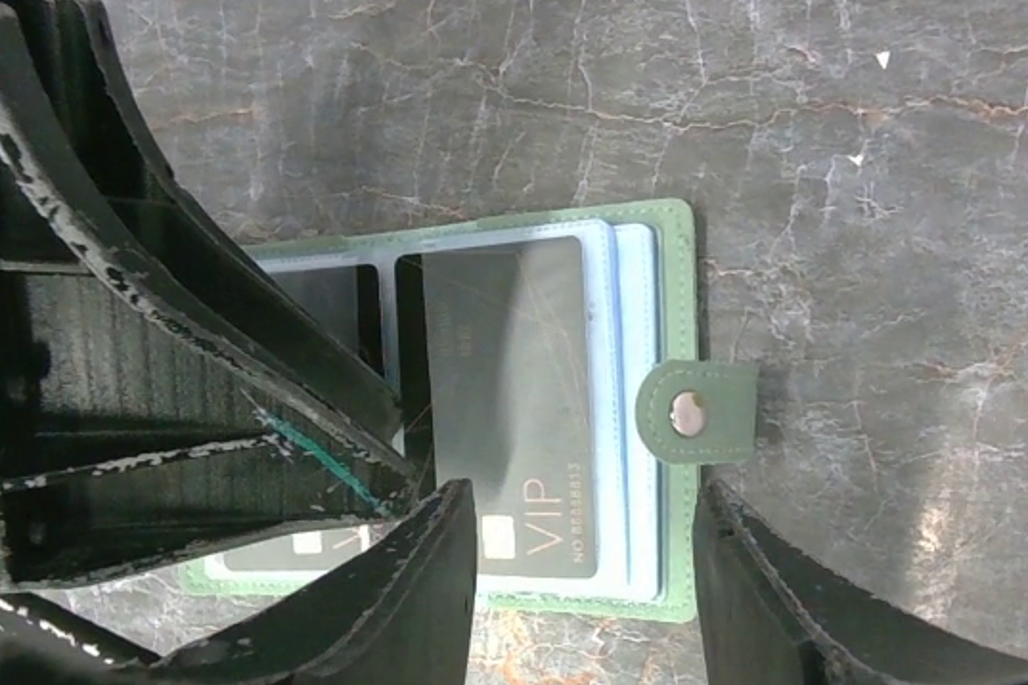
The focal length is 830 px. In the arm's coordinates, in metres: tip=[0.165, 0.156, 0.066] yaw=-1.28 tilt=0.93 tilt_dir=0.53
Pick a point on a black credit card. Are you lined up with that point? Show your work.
Black credit card: pixel (514, 391)
Going straight down, the gripper lands at: (658, 470)
Error right in the image ≈ -0.038 m
Error up in the image ≈ 0.021 m
Image right, in the arm's axes = (cos(yaw), sin(yaw)) = (cos(-1.28), sin(-1.28)) = (0.287, -0.958)
Image up, in the arm's axes = (-sin(yaw), cos(yaw)) = (0.958, 0.287)
Move = error right × image right + error up × image up = -0.038 × (0.287, -0.958) + 0.021 × (0.958, 0.287) = (0.009, 0.042) m
New position = tip + move = (0.165, 0.156) + (0.009, 0.042) = (0.174, 0.198) m
Distance to move = √(0.009² + 0.042²) = 0.043 m
Lined up (within 0.02 m)? 0.043 ≥ 0.02, so no
